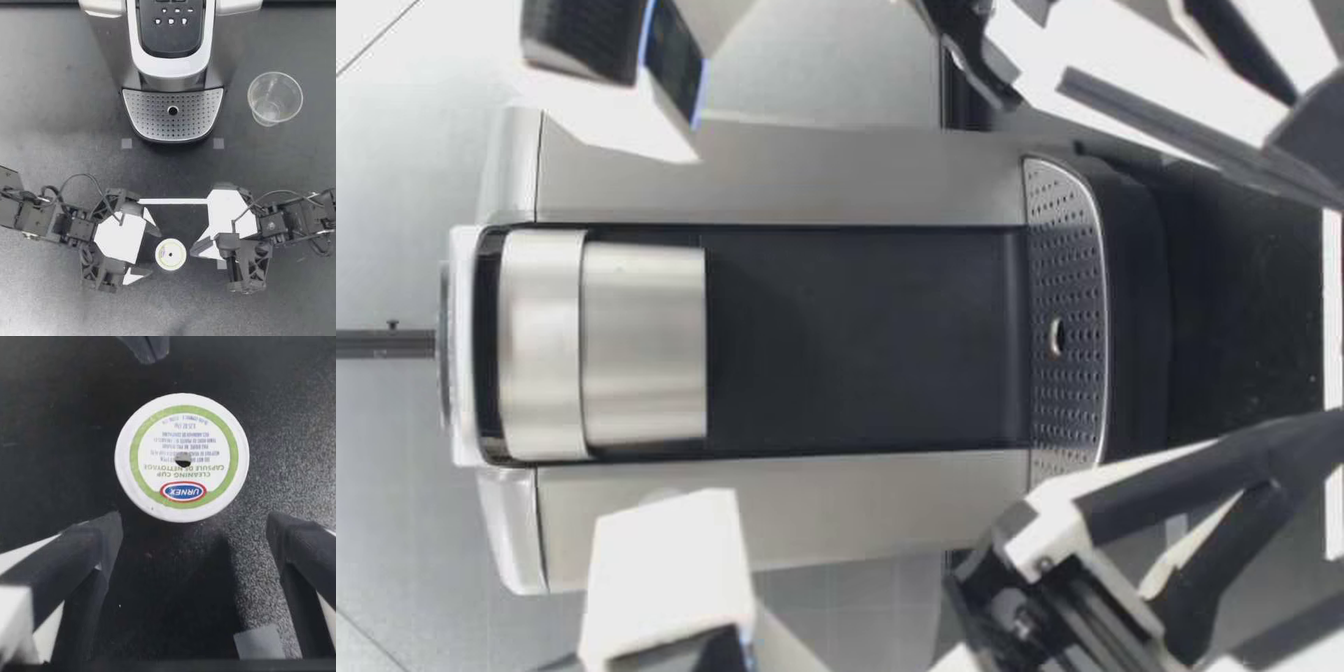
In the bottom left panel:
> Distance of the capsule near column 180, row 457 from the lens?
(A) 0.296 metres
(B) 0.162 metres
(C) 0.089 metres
B
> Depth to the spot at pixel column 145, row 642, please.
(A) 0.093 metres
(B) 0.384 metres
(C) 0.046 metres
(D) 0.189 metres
D
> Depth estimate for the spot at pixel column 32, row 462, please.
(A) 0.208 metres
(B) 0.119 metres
A
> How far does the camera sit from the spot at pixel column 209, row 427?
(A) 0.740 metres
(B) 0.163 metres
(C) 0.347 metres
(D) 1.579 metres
B
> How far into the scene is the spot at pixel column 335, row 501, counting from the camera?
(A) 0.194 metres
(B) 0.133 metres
A
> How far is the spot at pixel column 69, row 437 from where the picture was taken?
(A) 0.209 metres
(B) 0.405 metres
A
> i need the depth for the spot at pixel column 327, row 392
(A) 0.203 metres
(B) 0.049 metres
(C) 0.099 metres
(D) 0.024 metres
A
